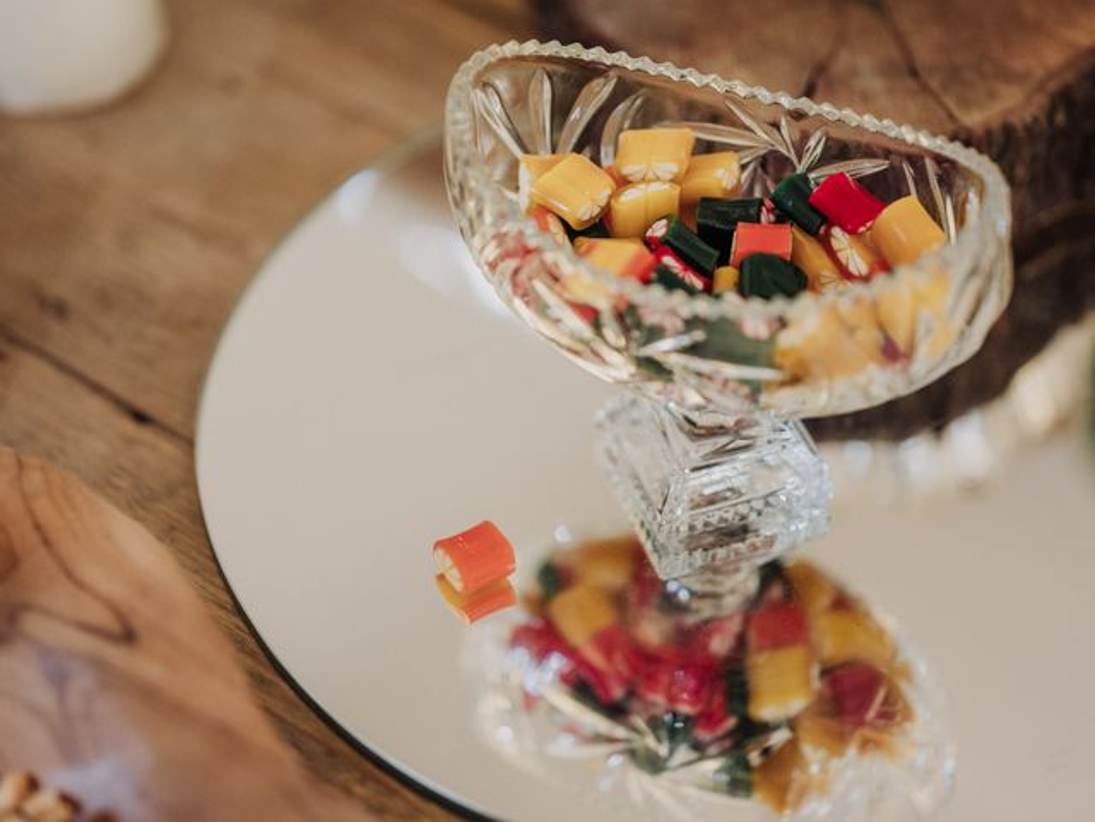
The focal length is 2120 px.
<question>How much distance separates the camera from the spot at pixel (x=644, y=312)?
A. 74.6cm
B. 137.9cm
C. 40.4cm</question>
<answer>C. 40.4cm</answer>
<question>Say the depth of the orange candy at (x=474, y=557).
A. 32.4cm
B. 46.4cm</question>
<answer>B. 46.4cm</answer>
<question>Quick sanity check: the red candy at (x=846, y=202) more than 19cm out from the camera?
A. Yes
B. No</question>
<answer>A. Yes</answer>
